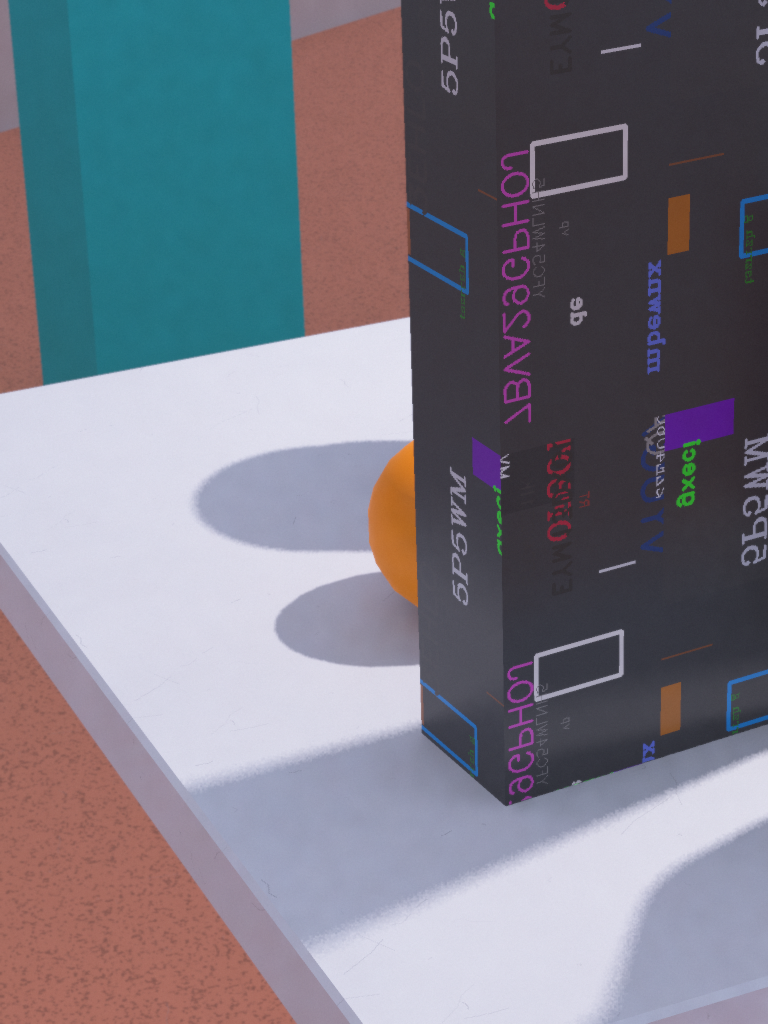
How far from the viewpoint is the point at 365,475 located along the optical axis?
102.0cm

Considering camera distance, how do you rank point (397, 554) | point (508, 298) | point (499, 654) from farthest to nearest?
point (397, 554) → point (499, 654) → point (508, 298)

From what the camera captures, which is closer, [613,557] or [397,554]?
[613,557]

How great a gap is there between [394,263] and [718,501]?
326.5 cm

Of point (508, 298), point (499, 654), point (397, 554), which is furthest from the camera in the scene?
point (397, 554)

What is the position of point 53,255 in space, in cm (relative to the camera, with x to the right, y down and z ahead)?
(-40.5, -31.5, 324.7)

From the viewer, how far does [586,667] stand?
0.789 m

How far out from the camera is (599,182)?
0.728 m

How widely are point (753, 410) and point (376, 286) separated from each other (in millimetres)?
3175

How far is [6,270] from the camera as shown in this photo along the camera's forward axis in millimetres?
4059

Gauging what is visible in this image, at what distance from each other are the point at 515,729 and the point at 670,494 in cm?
8.3

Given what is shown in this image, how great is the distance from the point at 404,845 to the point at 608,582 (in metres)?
0.098

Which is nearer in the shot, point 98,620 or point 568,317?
point 568,317

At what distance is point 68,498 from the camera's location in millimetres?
1009

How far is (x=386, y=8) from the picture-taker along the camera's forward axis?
5.441 m

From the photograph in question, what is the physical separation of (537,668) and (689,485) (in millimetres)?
70

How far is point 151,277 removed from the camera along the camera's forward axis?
3152mm

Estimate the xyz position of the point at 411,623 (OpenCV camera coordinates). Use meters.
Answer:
(0.009, 0.038, 0.906)

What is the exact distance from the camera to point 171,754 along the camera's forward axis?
83.0 cm

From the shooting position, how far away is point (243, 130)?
123.19 inches

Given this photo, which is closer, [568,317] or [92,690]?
[568,317]

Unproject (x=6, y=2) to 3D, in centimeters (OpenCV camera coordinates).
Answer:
(-66.5, -89.8, 466.5)

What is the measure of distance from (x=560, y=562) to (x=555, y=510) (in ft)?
0.056
